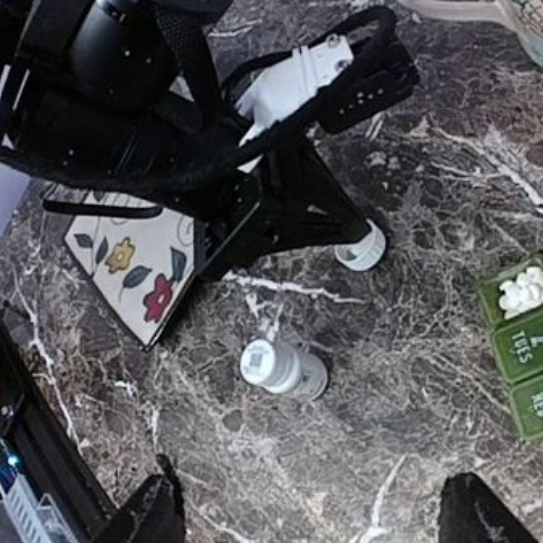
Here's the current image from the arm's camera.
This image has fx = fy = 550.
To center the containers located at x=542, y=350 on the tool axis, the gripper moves 10.9 centimetres right and 7.1 centimetres down.
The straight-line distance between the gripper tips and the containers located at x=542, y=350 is 18.3 centimetres.
